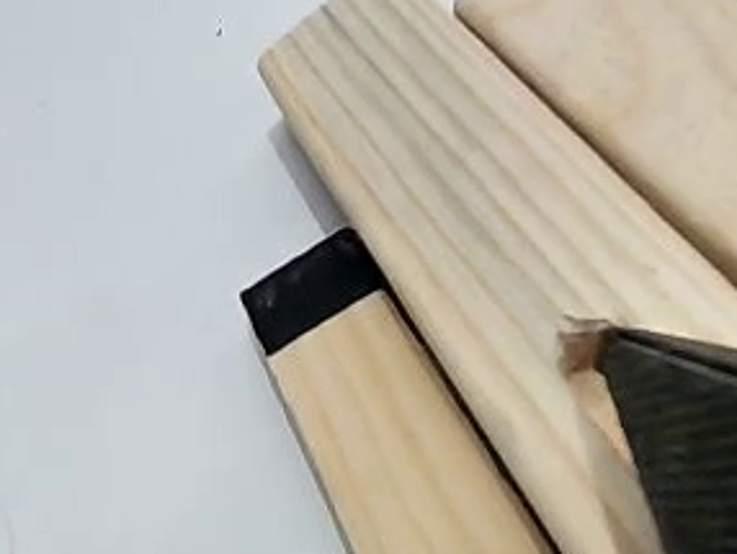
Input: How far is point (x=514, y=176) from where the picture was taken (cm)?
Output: 14.8
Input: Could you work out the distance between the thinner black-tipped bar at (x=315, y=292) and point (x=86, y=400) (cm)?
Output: 6.5
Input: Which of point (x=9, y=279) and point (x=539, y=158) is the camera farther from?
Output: point (x=9, y=279)
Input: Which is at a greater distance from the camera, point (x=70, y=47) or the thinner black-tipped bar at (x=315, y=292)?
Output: point (x=70, y=47)
